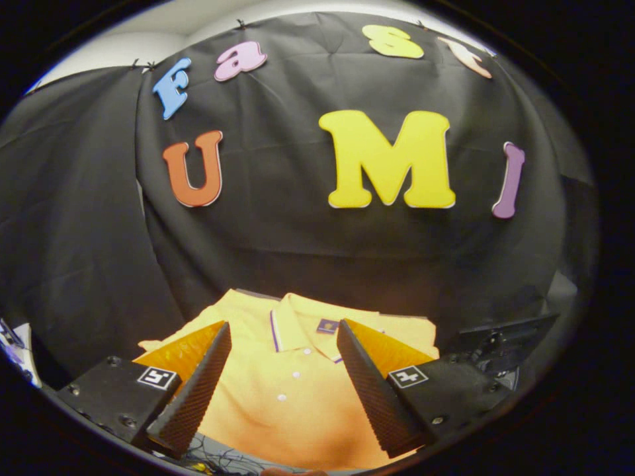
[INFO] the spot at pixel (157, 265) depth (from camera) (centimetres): 79.4
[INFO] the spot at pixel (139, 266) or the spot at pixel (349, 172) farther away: spot at pixel (139, 266)
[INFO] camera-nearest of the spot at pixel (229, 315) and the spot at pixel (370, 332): spot at pixel (370, 332)
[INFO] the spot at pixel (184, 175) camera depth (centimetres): 68.2
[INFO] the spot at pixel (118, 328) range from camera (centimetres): 52.9
